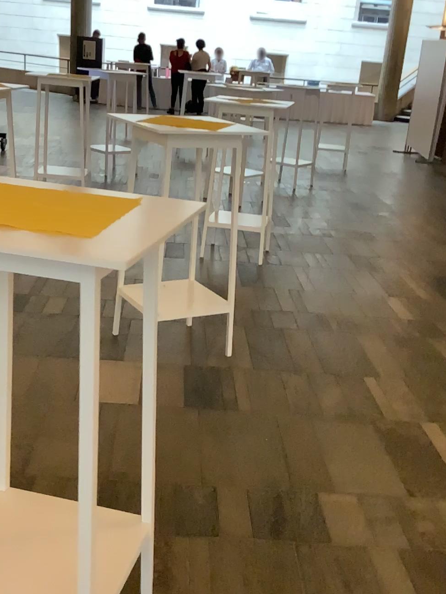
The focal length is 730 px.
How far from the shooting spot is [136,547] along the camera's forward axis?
75.8 inches

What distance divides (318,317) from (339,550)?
2210 millimetres

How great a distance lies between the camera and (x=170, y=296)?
3867 millimetres

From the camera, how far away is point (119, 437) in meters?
2.90

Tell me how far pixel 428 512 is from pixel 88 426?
1.62m

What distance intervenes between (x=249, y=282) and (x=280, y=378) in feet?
4.67

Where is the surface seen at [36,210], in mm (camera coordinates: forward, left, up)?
(1551, 398, 184)

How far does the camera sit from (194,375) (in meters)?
3.56

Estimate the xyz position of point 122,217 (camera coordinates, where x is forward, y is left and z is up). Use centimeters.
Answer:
(153, 21, 17)

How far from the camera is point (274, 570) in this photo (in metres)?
2.31

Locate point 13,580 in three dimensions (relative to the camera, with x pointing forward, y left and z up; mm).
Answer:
(1740, 503, -681)

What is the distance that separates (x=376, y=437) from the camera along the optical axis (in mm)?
3188

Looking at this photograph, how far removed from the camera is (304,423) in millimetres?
3243

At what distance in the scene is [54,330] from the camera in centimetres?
405

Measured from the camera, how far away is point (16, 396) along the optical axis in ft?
10.2
